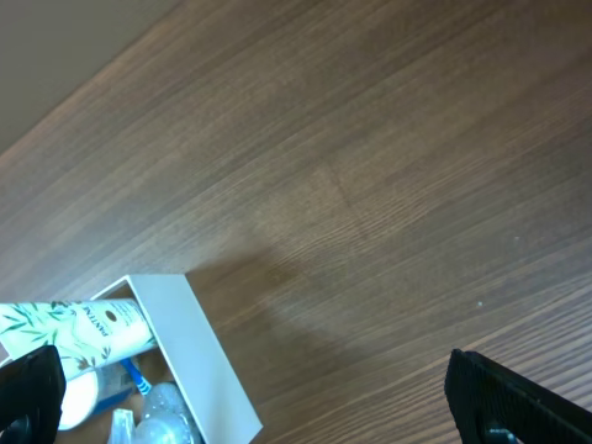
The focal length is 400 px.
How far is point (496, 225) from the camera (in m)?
0.367
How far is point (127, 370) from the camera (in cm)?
43.2
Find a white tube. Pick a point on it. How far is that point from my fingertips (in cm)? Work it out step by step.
Where the fingertips would meet: pixel (264, 367), depth ≈ 9.5 cm
White tube: pixel (98, 331), depth ≈ 31.1 cm
Ahead = object depth - fingertip depth = 31.1 - 9.5 = 21.6 cm
Right of the fingertips ≈ -13.0 cm
Down from the fingertips ≈ 5.1 cm
Total distance = √(ahead² + right² + down²) = √(21.6² + (-13.0)² + 5.1²) = 25.7 cm
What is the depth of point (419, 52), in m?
0.410
